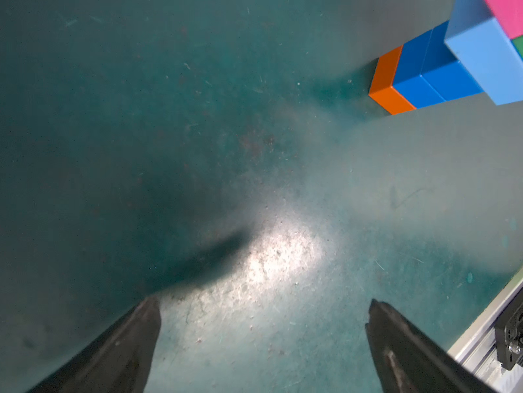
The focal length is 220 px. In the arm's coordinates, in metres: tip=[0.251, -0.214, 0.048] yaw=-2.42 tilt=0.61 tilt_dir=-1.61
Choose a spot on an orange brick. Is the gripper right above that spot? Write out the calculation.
Orange brick: pixel (382, 93)
Where the gripper would land: (238, 281)
Gap right in the picture ≈ 0.102 m
Gap up in the picture ≈ 0.111 m
Picture right, in the arm's axes = (cos(yaw), sin(yaw)) = (cos(-2.42), sin(-2.42)) = (-0.751, -0.661)
Picture up, in the arm's axes = (-sin(yaw), cos(yaw)) = (0.661, -0.751)
Move = gap right × picture right + gap up × picture up = 0.102 × (-0.751, -0.661) + 0.111 × (0.661, -0.751) = (-0.003, -0.151) m
New position = tip + move = (0.251, -0.214) + (-0.003, -0.151) = (0.248, -0.365) m
Distance to move = √((-0.003)² + (-0.151)²) = 0.151 m
Lined up (within 0.02 m)? 0.151 ≥ 0.02, so no
